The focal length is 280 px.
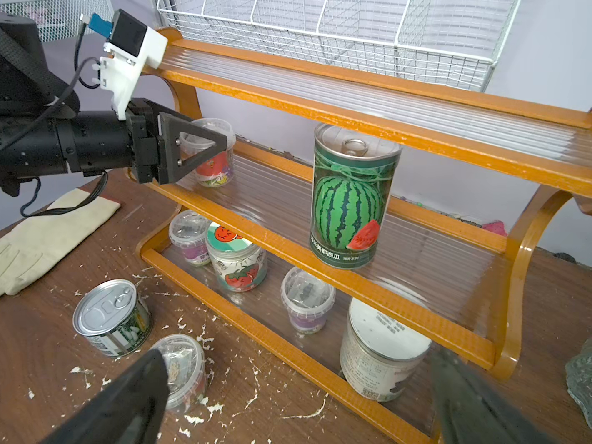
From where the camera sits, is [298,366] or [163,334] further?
[163,334]

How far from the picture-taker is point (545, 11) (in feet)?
1.18

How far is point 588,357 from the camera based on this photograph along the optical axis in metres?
0.33

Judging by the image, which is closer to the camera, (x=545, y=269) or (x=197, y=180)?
(x=197, y=180)

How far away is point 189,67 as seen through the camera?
0.32 metres

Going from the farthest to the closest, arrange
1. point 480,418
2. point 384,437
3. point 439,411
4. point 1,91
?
1. point 384,437
2. point 1,91
3. point 439,411
4. point 480,418

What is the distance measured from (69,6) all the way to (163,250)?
16.04 inches

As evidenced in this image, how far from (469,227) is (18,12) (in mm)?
690

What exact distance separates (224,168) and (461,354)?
1.058 ft

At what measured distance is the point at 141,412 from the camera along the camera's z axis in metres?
0.09

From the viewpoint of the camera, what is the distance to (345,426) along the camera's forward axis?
333 millimetres

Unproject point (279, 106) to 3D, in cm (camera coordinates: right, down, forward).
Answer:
(-1.4, -9.5, 24.2)

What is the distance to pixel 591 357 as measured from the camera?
328mm

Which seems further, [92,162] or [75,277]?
[75,277]

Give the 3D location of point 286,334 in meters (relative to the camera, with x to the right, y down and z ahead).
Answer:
(-0.014, 0.146, 0.402)

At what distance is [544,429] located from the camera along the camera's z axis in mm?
327

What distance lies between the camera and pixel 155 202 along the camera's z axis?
1.976 ft

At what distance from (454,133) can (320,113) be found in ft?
0.33

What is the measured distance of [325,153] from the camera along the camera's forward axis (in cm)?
21.9

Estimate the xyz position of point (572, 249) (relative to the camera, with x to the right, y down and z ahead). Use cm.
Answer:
(47.3, 4.4, 48.2)

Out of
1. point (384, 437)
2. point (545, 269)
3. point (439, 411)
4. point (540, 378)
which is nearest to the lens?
point (439, 411)

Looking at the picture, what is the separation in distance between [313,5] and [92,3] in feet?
1.27

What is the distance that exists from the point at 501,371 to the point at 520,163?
0.15 m
